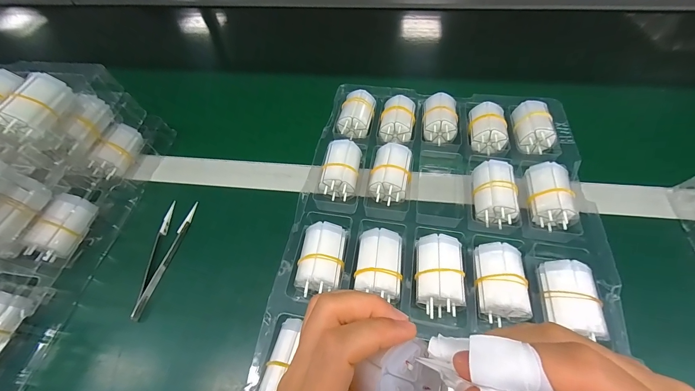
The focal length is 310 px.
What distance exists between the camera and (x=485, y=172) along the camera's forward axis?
1.031ft

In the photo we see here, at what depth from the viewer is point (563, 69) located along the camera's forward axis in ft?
5.215

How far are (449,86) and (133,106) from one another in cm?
217.7

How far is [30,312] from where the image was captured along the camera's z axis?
26.5 cm

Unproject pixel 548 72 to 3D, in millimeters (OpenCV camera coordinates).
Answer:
(1065, -653, 1635)

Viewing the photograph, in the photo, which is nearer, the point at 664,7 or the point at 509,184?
the point at 509,184

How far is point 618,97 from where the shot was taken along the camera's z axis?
4.887 ft

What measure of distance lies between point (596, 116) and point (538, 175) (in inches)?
68.18

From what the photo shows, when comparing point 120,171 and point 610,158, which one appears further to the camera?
point 610,158

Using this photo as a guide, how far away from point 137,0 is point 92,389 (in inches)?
41.37

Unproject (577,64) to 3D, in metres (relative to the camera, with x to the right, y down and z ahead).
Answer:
(1.136, -0.648, 1.525)

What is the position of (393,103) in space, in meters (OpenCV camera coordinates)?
(0.057, -0.115, 0.383)

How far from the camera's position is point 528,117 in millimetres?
360

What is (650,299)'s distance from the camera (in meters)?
0.311

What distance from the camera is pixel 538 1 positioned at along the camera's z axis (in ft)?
4.533

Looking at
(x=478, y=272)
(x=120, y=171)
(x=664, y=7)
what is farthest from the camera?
(x=664, y=7)

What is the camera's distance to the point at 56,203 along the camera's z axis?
0.307m

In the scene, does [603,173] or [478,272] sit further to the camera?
[603,173]

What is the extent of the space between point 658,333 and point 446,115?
0.302 metres

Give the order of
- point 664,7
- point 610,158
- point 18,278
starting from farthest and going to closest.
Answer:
point 610,158 > point 664,7 > point 18,278

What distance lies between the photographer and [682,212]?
31.3 centimetres

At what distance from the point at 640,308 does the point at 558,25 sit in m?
1.648

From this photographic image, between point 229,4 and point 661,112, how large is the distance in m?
1.894
